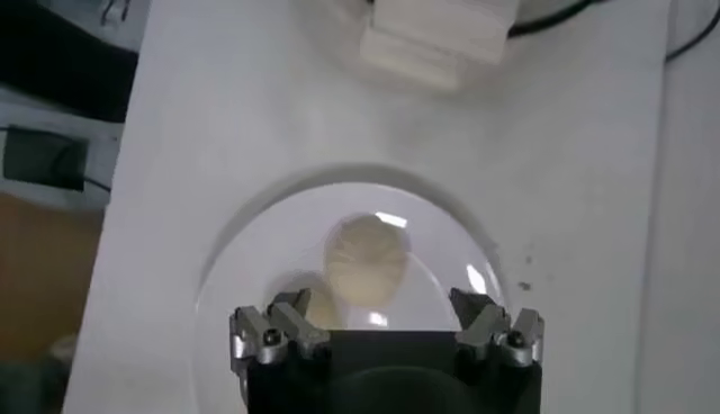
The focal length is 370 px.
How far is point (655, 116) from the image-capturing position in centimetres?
44.6

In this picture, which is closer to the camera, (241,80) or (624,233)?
(241,80)

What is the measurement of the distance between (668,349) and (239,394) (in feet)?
1.498

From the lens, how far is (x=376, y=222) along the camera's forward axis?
1.230 ft

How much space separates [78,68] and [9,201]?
484mm

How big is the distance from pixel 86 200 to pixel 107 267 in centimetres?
62.9

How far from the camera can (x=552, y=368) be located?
41.0 centimetres

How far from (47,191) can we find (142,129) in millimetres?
689

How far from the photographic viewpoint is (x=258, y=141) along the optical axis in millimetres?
376

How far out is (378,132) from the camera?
1.295ft

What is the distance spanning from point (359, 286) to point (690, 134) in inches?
16.01

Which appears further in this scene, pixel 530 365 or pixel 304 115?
pixel 304 115

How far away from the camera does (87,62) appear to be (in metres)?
0.757

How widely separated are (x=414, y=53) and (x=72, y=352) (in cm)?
117.4

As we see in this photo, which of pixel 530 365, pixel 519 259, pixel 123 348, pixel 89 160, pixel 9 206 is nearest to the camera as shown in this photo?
pixel 530 365

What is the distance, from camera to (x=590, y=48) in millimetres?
438

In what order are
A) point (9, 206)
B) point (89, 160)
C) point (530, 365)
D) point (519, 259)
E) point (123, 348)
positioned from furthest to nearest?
point (9, 206), point (89, 160), point (519, 259), point (123, 348), point (530, 365)

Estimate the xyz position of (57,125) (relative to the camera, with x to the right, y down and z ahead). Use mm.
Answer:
(-681, -191, 822)

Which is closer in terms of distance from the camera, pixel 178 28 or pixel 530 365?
pixel 530 365

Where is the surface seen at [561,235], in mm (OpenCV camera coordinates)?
(224, 28, 421)

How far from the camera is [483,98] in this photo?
16.33 inches

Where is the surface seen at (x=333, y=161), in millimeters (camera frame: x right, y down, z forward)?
(-32, -51, 386)

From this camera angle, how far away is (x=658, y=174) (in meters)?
0.440
